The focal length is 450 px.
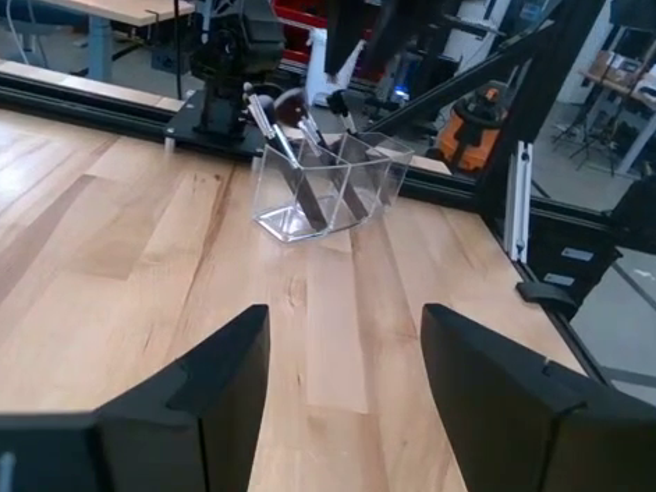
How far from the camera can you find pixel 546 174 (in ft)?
12.098

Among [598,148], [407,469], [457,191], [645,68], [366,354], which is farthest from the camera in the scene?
[598,148]

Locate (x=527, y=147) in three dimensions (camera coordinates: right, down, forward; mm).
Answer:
(247, -123, 570)

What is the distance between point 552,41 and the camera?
51.0cm

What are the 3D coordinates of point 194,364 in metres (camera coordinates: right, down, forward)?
(-0.022, 0.019, 0.073)

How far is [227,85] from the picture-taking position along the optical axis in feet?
1.699

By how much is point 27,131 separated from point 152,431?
0.558 meters

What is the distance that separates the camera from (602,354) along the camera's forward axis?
194.9cm

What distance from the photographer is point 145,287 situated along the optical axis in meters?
0.328

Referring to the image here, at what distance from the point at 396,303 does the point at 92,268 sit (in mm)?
248

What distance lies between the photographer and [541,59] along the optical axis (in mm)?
521

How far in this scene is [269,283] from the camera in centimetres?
37.2

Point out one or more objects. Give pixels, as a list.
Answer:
- clear plastic organiser (326,202)

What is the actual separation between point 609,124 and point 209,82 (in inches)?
194.27

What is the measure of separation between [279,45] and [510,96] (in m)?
0.284

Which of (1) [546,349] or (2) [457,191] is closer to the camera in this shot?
(1) [546,349]

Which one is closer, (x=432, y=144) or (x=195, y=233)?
(x=195, y=233)

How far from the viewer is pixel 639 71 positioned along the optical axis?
165.25 inches
